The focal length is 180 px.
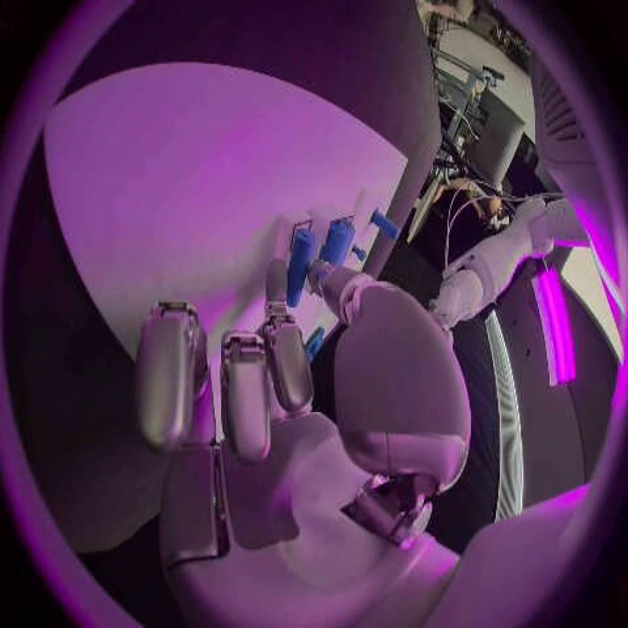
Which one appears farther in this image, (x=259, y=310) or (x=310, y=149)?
(x=259, y=310)

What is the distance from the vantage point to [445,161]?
1.781ft

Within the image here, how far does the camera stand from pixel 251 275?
0.12 meters

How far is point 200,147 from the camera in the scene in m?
0.05

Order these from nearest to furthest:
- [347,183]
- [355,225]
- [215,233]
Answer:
[215,233]
[347,183]
[355,225]

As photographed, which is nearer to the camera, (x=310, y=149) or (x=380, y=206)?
(x=310, y=149)

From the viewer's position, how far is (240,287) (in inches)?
4.62

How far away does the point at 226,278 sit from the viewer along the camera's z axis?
4.05 inches

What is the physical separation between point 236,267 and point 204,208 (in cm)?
4.0

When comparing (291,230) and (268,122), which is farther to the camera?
(291,230)

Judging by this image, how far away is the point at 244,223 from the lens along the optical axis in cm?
9.1

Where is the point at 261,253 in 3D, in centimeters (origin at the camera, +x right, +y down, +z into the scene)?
(-3.4, -3.3, 11.6)

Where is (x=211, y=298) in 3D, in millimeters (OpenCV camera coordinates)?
(-62, -7, 101)

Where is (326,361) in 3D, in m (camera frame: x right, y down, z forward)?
(0.054, 0.130, 0.573)

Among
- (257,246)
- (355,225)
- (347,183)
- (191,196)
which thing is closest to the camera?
(191,196)

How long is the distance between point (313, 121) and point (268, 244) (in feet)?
0.23

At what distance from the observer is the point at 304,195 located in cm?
11.7

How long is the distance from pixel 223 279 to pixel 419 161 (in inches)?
17.99

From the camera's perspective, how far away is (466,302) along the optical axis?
0.28 meters

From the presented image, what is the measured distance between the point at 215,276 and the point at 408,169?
379 mm

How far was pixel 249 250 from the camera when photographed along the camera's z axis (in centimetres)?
10.6

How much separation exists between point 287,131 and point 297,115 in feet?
0.03

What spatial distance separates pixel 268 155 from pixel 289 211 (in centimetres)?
3.9
